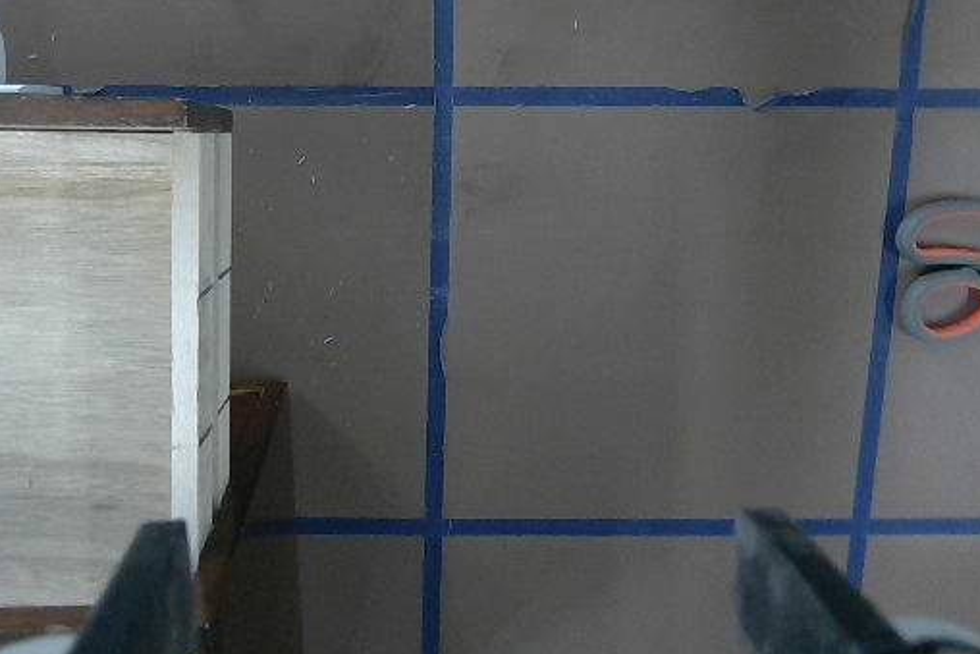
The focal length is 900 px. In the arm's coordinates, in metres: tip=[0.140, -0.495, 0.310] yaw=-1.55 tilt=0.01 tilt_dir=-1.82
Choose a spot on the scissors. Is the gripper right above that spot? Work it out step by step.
Scissors: pixel (971, 269)
Going straight down, the gripper lands at: (414, 259)
Offset right in the image ≈ 0.291 m
Offset up in the image ≈ -0.010 m
Image right, in the arm's axes = (cos(yaw), sin(yaw)) = (cos(-1.55), sin(-1.55)) = (0.021, -1.000)
Image up, in the arm's axes = (-sin(yaw), cos(yaw)) = (1.000, 0.021)
Move = offset right × image right + offset up × image up = 0.291 × (0.021, -1.000) + (-0.010) × (1.000, 0.021) = (-0.004, -0.291) m
Goal = tip + move = (0.140, -0.495) + (-0.004, -0.291) = (0.136, -0.786) m
Distance to move = √((-0.004)² + (-0.291)²) = 0.291 m
Lined up (within 0.02 m)? 0.291 ≥ 0.02, so no
